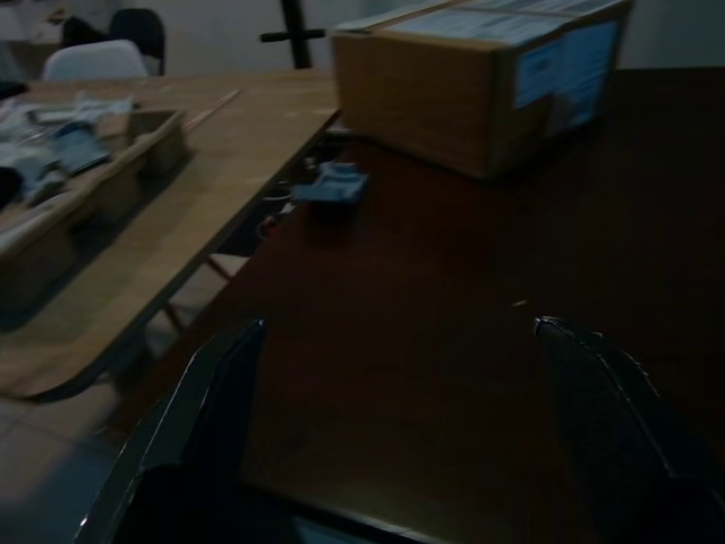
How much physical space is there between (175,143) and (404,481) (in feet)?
1.426

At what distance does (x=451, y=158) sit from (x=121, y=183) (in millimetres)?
307

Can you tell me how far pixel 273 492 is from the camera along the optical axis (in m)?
0.204

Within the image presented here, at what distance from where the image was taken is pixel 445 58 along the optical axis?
1.321 ft

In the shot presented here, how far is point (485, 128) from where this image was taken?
405 millimetres

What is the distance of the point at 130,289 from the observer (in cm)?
32.1

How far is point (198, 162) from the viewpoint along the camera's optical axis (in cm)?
51.2

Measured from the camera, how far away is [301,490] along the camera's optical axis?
0.662ft

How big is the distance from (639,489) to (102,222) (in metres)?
0.432

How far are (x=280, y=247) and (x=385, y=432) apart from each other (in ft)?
0.656

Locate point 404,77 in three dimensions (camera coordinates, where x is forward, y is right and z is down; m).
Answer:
(0.449, 0.042, -0.185)

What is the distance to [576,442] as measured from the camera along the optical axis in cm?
8.9

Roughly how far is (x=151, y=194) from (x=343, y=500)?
37.0cm

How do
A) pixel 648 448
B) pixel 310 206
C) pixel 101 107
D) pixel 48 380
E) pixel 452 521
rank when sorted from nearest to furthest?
1. pixel 648 448
2. pixel 452 521
3. pixel 48 380
4. pixel 310 206
5. pixel 101 107

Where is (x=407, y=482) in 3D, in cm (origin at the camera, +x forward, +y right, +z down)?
(19.8, 2.0, 9.3)

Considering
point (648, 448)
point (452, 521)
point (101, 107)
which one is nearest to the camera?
point (648, 448)

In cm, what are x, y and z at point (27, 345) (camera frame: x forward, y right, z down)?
(28.5, -20.7, 4.8)

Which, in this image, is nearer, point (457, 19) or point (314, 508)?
point (314, 508)

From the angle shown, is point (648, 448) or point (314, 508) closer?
point (648, 448)

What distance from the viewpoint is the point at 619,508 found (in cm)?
7.3

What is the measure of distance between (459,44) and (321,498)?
358mm

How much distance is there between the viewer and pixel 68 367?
0.861 ft

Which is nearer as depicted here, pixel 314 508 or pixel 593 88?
pixel 314 508
